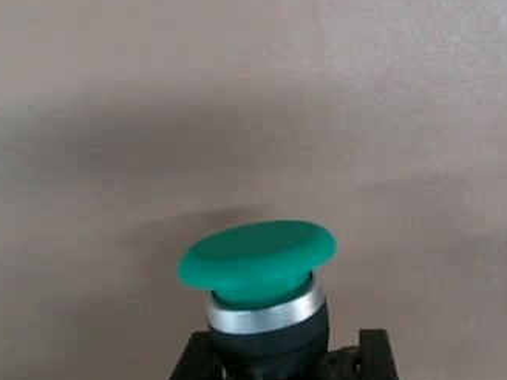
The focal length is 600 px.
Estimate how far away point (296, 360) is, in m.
0.15
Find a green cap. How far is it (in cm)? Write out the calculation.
Position in the image: (254, 264)
Endpoints: (182, 282), (336, 248)
Size in pixels = sqrt((336 - 182)^2 + (282 - 248)^2) = 158 px
Actual size ≈ 4.0 cm
Depth = focal length * actual size / size in pixels = 600 * 4.0 / 158 = 15.2 cm
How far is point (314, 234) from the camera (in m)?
0.16
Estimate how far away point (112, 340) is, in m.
0.22
